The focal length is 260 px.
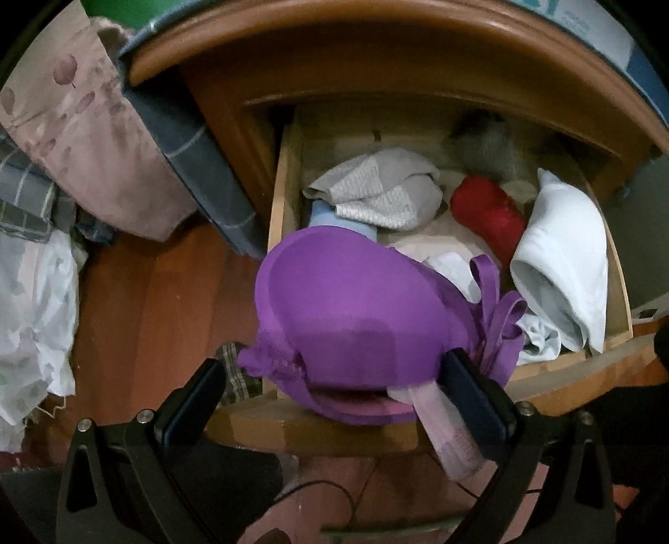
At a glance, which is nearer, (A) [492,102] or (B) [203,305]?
(A) [492,102]

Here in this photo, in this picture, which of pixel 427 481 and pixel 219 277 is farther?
pixel 219 277

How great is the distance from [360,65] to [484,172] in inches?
9.30

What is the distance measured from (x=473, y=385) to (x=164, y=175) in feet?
2.117

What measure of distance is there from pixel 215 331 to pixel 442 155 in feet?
2.008

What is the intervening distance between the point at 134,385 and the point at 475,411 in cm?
88.2

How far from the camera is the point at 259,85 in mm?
168

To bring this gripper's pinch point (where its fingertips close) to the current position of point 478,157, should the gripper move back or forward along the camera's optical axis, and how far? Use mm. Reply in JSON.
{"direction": "forward", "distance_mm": 160}

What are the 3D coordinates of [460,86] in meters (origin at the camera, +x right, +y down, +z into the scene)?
(0.116, -0.178, 0.160)

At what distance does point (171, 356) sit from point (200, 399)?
2.169ft

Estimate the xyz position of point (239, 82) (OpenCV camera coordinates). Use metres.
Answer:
(-0.081, -0.174, 0.162)

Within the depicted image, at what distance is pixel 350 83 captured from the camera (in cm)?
17.3

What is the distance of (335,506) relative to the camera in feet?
1.317

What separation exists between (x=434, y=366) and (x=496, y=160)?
12.81 inches

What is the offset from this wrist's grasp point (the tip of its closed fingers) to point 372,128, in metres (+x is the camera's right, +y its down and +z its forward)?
(0.058, -0.260, 0.193)

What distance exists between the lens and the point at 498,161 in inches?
10.81

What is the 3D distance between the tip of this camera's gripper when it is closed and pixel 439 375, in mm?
56

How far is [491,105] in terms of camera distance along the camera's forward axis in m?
0.175

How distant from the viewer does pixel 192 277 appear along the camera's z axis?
68.4cm

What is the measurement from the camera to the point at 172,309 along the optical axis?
65.9 centimetres

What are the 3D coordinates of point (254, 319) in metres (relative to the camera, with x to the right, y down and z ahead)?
(-0.184, 0.083, 0.578)

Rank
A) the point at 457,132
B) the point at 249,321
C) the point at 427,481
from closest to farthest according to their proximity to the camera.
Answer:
1. the point at 457,132
2. the point at 427,481
3. the point at 249,321

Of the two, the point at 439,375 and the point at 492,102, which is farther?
the point at 492,102

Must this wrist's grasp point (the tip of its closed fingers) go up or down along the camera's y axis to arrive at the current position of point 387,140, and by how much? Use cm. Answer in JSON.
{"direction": "up", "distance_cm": 24.8}

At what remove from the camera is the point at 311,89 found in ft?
0.587

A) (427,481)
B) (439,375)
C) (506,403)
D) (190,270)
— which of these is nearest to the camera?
(506,403)

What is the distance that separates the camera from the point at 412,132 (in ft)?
1.056
